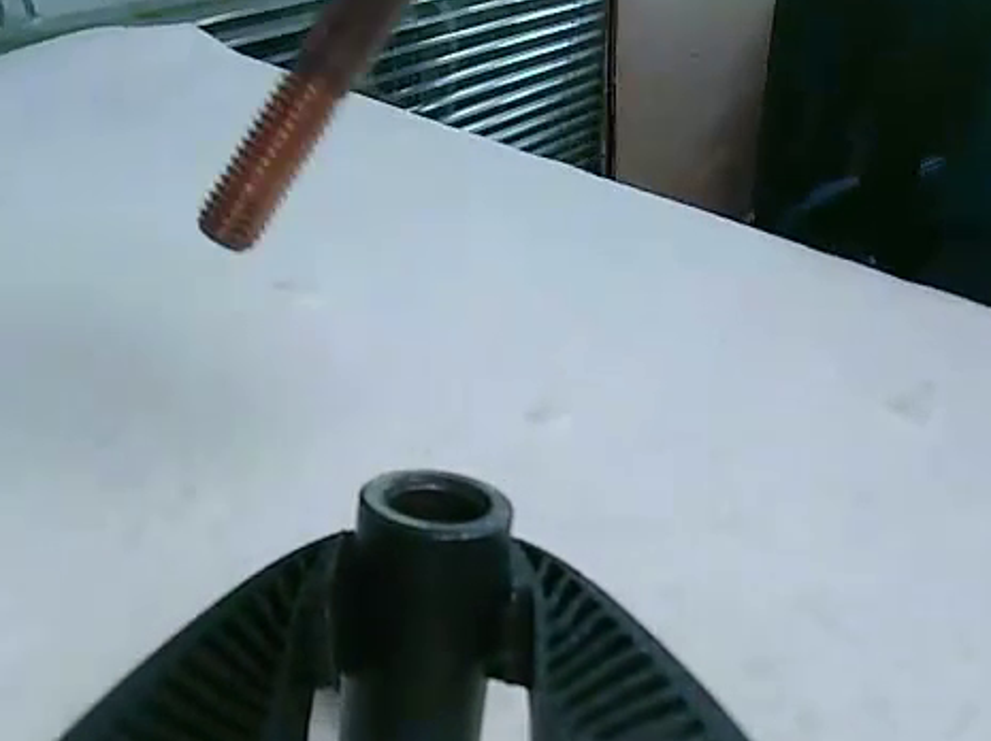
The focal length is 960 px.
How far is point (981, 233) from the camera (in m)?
0.602
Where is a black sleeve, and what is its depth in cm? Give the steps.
Location: (418, 697)
Opposite edges: (335, 630), (508, 630)
Span in the image = 508 - 335 = 173 px
True span ~ 2.2 cm
Distance = focal length * true span / span in the image = 960 * 2.2 / 173 = 12.2 cm
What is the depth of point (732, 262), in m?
0.453
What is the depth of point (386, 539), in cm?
11.8
